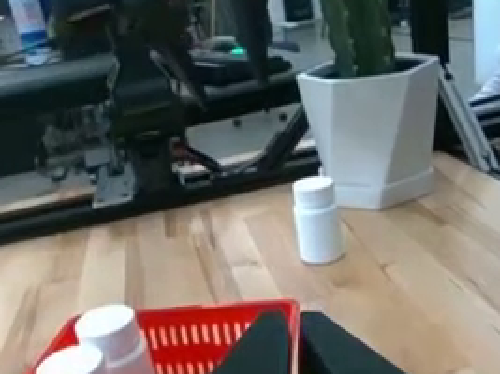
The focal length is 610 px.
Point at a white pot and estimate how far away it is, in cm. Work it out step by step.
Pixel: (371, 113)
Opposite edges: (368, 77), (385, 207)
Apparent span = √((385 - 368)² + (207 - 77)²) = 131 px
True span ≈ 13.0 cm
Depth = focal length × true span / apparent span = 610 × 13.0 / 131 = 60.5 cm
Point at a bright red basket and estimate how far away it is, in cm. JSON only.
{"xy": [191, 335], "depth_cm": 37.4}
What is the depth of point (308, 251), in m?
0.534
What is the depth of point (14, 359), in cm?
47.6
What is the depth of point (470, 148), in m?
0.677
